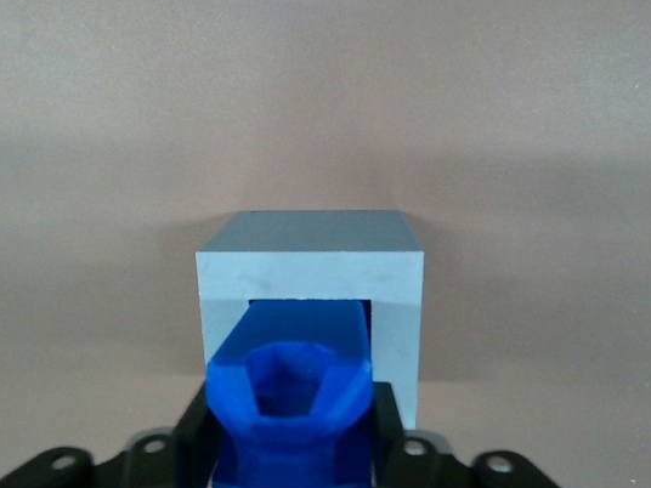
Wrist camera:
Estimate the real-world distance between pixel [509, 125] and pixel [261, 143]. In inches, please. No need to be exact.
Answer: My estimate is 5in.
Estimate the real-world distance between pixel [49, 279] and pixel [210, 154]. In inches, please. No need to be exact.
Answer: My estimate is 5in.
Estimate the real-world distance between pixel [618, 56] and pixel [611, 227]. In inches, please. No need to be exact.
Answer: My estimate is 4in.
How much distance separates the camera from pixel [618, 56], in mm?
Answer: That's 232mm.
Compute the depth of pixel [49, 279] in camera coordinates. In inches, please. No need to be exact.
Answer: The depth is 11in.
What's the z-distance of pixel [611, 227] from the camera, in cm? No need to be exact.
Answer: Pixel [611, 227] sits about 26cm away.
